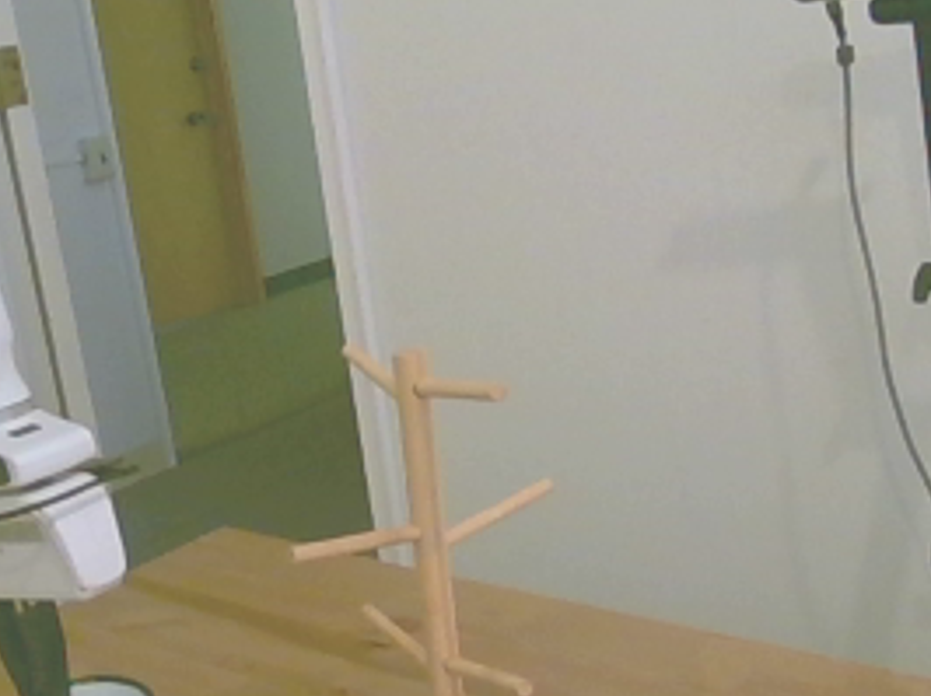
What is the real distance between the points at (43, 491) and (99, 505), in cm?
3.7
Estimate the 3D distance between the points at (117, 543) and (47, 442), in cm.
7.8
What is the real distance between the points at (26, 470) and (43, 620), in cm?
13.0
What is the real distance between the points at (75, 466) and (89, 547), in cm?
5.2
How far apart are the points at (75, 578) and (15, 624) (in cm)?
9.4
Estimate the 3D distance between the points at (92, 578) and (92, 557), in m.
0.013
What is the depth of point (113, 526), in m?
0.873
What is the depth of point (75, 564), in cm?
84.8
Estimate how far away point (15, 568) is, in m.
0.888
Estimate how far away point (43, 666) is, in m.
0.919
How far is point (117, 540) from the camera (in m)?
0.874
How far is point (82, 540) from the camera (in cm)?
85.3
